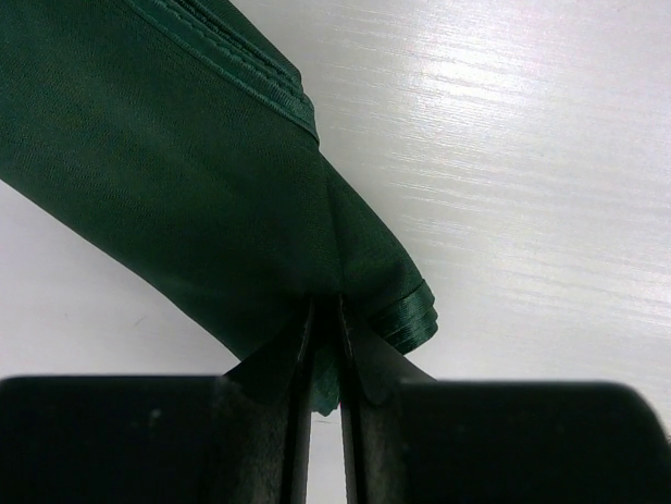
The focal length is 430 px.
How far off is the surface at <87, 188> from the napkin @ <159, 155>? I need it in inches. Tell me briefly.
Roughly 1.1 inches.
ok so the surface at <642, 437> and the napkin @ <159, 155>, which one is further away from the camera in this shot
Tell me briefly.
the napkin @ <159, 155>
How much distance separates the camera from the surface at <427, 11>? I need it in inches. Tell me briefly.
4.6 inches or so.
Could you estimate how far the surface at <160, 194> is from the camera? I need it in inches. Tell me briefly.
Somewhere near 5.2 inches.
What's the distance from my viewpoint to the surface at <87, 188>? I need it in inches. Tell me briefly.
5.2 inches.
